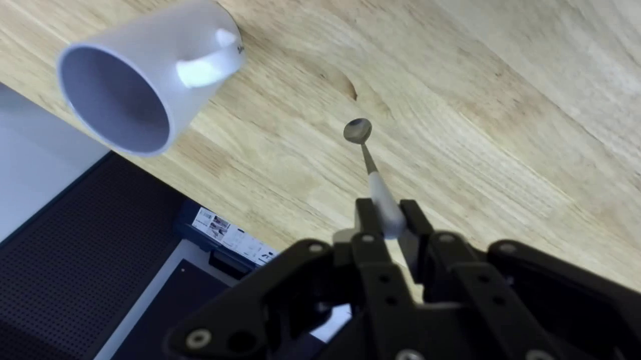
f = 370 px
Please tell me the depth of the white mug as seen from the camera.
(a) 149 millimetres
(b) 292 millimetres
b
